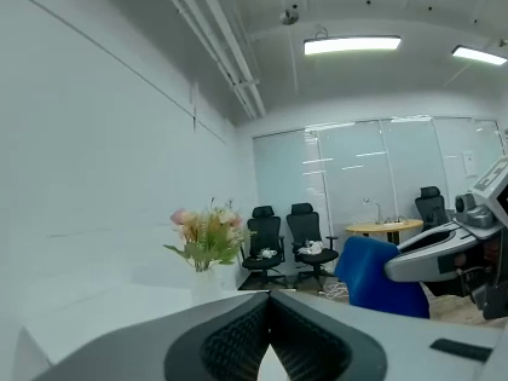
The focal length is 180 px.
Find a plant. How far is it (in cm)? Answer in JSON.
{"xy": [207, 240], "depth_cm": 37.5}
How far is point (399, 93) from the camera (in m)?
2.481
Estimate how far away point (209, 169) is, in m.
2.031
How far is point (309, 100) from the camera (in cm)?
283.0
